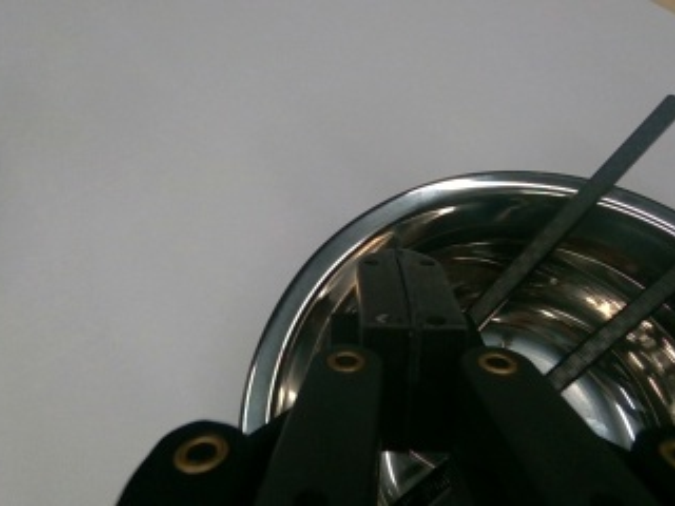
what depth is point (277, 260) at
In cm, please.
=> 18.7
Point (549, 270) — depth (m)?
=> 0.137
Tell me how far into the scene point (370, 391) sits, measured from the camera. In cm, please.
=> 6.4
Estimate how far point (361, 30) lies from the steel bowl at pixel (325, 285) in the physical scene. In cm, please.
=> 18.3
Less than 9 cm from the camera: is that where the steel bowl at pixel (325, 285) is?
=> No
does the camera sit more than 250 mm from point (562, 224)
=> No
